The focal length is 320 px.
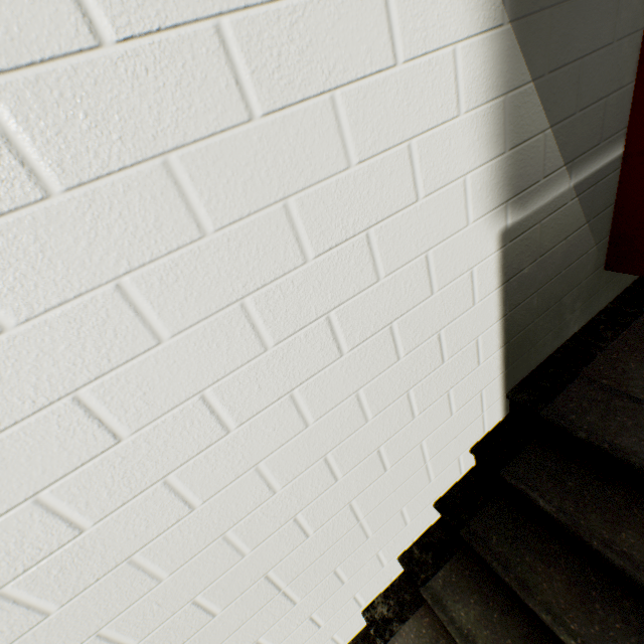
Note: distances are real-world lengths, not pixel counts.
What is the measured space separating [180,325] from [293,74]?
0.60 meters

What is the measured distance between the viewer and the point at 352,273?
932mm

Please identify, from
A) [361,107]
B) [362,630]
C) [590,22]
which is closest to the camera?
[361,107]

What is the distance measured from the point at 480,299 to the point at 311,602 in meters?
1.51

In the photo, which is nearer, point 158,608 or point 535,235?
point 158,608

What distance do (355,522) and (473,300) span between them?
1.06 metres

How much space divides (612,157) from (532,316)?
76cm

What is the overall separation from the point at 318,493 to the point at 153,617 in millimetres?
615

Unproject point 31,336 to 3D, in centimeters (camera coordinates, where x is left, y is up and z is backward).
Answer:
(55, -3, -61)

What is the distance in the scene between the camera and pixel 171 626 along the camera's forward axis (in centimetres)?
105

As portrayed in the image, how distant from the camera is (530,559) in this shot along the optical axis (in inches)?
54.9

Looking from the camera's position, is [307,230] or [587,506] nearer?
[307,230]

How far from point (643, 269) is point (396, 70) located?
1.68 meters

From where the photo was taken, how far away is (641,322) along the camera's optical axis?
1.77 metres

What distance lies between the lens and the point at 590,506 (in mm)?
1337

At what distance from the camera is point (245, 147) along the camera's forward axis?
0.68 metres

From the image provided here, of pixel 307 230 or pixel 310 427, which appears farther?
pixel 310 427

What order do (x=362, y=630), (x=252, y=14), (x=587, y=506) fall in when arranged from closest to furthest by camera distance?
(x=252, y=14) < (x=587, y=506) < (x=362, y=630)

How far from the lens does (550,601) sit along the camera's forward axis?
128cm

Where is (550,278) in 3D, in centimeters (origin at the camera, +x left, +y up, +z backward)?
(-107, 21, -151)

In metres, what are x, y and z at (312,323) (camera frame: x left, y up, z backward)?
(0.03, 0.00, -0.92)

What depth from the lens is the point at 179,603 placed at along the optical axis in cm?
104

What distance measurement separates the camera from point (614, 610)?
1208 mm
